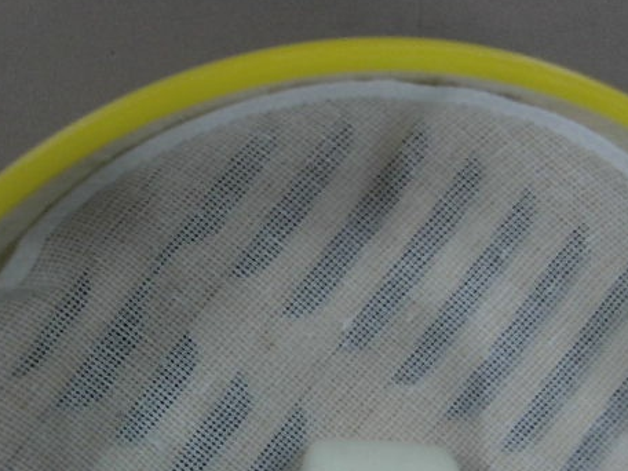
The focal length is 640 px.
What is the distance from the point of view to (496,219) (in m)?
0.152

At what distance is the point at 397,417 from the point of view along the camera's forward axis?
15.4cm

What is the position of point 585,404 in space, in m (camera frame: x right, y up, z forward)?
(0.066, -0.041, 0.155)

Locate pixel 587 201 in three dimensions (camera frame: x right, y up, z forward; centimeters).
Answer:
(6.4, 0.8, 14.7)

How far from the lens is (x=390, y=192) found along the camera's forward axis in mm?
151

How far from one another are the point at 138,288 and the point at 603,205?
11.0 cm

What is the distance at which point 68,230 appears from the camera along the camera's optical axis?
0.142 meters

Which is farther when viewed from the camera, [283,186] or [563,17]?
[563,17]

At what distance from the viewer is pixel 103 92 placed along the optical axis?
0.174 m

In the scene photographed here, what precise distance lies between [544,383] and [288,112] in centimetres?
8.9

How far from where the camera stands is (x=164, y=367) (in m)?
0.153

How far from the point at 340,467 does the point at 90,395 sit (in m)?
0.062

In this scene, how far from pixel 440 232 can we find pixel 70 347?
0.090 metres

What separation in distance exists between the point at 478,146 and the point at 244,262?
0.061m

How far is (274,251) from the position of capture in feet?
0.498

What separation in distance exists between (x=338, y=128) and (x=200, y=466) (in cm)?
8.5

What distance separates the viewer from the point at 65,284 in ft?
0.482

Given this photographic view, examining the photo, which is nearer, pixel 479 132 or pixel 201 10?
pixel 479 132

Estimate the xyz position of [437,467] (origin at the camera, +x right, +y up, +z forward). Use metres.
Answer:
(0.025, -0.047, 0.131)

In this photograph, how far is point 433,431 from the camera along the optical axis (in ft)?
0.507

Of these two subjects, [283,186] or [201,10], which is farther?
[201,10]
